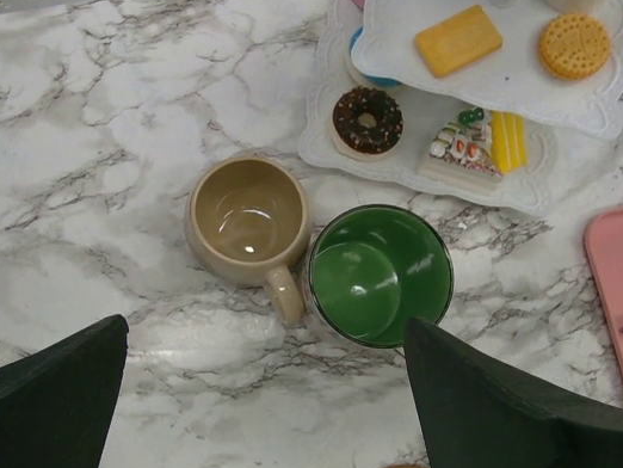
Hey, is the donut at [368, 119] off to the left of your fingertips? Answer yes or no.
no

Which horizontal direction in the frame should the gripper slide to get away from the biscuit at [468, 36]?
left

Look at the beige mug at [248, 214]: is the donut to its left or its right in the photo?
right

